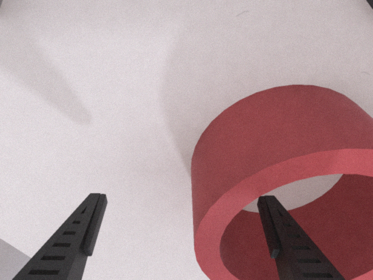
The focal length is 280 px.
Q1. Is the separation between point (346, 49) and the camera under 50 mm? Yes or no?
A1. No.

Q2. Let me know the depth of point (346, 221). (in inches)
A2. 5.7 in.

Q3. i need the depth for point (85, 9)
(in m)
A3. 0.105 m.

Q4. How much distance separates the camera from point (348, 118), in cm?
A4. 10.1 cm.

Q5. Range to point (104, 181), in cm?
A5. 15.6 cm.

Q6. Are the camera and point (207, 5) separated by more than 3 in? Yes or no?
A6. Yes.

